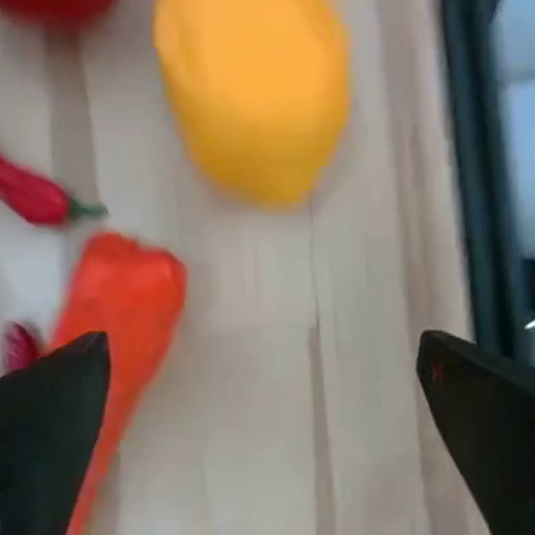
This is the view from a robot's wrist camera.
EE-frame delta to the red chili seen at (15, 177) = 3 inches to the left, 1 inch up and 2 inches forward
fingertips → the yellow lemon seen at (251, 89) = 3 inches
